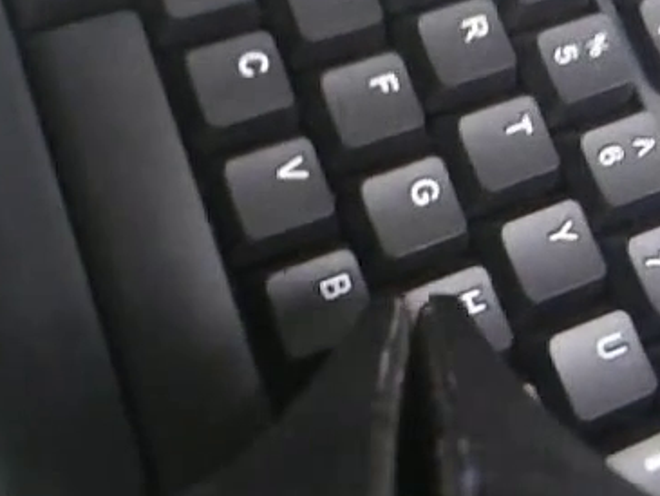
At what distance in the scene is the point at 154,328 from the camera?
5.33 inches

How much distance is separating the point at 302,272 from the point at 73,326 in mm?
34

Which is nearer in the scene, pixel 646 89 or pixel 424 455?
pixel 424 455

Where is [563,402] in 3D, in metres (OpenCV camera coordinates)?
(0.036, 0.024, 0.138)

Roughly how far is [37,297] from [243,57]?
4.8 cm

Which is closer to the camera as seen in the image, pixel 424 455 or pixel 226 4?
pixel 424 455

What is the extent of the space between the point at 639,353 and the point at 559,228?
0.023m

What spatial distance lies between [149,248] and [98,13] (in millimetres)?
40

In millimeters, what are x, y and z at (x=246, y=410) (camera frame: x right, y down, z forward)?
(-12, 23, 134)

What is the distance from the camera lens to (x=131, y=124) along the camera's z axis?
0.140 metres

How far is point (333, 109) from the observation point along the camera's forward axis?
14.2 cm

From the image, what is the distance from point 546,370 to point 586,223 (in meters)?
0.026

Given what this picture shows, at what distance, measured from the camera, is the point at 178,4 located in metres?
0.143

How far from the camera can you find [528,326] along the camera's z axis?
141 millimetres

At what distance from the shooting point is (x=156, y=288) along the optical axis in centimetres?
13.6

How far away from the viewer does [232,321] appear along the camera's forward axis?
13.6cm

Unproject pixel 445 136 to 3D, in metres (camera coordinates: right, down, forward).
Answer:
(0.019, -0.018, 0.146)

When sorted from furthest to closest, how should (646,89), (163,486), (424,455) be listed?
(646,89)
(163,486)
(424,455)

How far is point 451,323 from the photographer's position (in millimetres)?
106

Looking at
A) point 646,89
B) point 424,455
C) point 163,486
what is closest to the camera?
point 424,455

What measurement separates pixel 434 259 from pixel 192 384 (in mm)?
41

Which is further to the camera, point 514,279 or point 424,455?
point 514,279

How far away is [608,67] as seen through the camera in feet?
0.491
